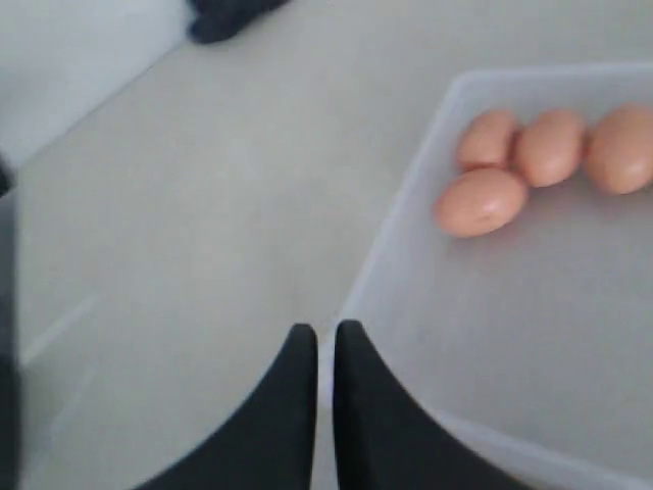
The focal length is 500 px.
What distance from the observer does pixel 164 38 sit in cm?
80.5

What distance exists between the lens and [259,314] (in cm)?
41.8

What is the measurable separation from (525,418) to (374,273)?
0.12 meters

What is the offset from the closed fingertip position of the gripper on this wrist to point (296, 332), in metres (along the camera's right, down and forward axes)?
(-0.006, -0.009, -0.011)

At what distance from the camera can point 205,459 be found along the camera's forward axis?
2.62 inches

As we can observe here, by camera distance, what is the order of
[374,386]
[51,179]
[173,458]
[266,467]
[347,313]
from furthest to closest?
[51,179], [173,458], [347,313], [374,386], [266,467]

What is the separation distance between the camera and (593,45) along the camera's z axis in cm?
43.2

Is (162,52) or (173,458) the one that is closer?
(173,458)

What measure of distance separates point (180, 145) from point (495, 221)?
1.454ft

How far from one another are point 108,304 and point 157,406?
149mm

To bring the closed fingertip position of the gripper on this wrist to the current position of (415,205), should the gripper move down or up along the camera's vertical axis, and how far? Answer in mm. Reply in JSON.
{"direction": "up", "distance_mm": 47}

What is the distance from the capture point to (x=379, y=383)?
89 mm

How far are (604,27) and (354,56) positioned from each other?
0.26 meters

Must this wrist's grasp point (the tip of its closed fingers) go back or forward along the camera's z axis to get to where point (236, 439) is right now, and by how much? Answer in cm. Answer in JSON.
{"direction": "back", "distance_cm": 4.8}

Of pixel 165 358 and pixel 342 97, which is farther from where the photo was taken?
pixel 342 97

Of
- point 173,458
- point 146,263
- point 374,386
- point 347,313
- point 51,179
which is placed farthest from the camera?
point 51,179

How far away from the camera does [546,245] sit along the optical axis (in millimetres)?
341

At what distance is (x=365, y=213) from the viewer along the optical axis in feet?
1.42

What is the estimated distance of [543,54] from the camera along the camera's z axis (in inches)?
17.80

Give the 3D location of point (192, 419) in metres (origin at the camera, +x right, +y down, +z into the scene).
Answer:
(-0.101, 0.148, 0.385)

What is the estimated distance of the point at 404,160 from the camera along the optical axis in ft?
1.48

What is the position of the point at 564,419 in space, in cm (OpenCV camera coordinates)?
(13.0, 10.6, 27.6)

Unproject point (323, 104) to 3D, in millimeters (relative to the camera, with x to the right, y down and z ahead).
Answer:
(-1, -133, 558)

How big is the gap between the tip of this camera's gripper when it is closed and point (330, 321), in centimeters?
26.6

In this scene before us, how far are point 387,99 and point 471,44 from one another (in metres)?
0.10

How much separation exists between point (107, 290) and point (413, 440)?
51.3 cm
